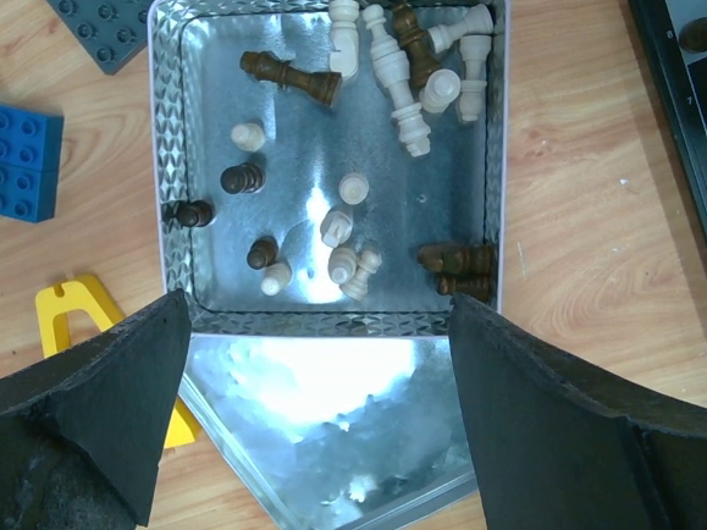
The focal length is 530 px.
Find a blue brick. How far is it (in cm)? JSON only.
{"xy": [23, 130], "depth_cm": 29.9}
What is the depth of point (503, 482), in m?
0.10
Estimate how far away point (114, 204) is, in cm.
32.7
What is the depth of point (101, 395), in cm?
8.9
